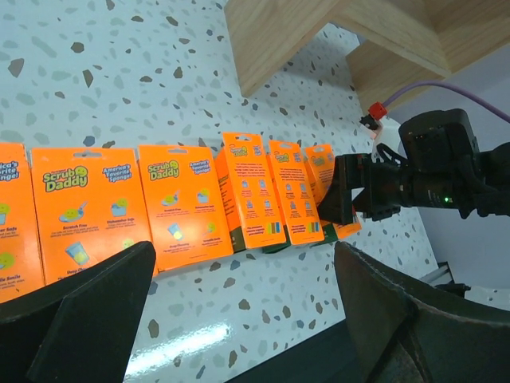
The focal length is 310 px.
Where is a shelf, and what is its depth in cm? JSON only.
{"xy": [271, 33], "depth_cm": 49.6}
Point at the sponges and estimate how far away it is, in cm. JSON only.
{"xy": [187, 203], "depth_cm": 38.5}
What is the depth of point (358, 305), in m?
0.112
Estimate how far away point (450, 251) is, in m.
0.807
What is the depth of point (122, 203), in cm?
33.8
